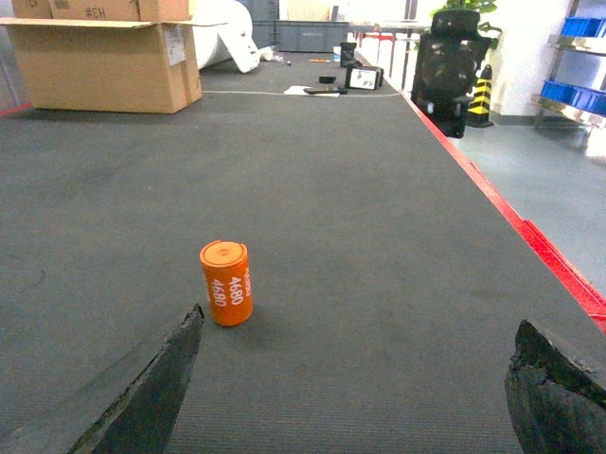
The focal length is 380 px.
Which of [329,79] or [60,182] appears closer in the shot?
[60,182]

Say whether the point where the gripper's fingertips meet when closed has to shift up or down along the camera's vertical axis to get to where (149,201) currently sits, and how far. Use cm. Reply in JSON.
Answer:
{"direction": "up", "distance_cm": 8.3}

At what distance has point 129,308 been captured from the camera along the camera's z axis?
430 millimetres

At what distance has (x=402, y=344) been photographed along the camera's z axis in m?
0.392

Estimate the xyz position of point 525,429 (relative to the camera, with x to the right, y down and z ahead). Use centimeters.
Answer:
(4.9, 4.4, 8.6)

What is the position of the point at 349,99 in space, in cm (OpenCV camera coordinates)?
(15.0, -51.1, 142.0)

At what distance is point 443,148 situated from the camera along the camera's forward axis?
950 mm

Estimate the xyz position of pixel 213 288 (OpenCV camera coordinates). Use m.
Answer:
(-0.096, 0.052, 0.378)

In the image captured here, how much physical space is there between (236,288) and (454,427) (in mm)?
234

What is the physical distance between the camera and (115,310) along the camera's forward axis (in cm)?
42.6

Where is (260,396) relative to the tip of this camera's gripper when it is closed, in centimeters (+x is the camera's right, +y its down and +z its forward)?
(-5.3, 12.2, 23.9)

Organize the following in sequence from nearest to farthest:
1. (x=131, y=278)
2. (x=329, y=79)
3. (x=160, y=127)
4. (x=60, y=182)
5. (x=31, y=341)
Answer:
(x=31, y=341) < (x=131, y=278) < (x=60, y=182) < (x=160, y=127) < (x=329, y=79)

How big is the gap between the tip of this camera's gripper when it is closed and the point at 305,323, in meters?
0.321

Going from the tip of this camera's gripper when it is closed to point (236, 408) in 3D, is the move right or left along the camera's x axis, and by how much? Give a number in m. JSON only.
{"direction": "left", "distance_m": 0.073}

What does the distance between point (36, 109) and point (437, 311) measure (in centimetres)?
139.6

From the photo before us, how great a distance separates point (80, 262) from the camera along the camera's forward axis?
1.650 ft

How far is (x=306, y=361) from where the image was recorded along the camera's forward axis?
37.2 cm

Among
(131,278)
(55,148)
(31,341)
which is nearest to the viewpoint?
(31,341)

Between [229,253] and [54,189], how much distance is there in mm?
520

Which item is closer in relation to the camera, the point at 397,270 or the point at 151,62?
the point at 397,270

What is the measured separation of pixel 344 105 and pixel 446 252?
36.79 inches

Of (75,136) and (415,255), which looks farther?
(75,136)

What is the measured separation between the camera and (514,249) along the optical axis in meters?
0.553

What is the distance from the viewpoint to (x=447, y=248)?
0.552 meters

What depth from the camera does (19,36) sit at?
1109mm

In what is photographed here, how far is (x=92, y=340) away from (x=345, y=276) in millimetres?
292

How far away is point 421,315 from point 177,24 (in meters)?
1.082
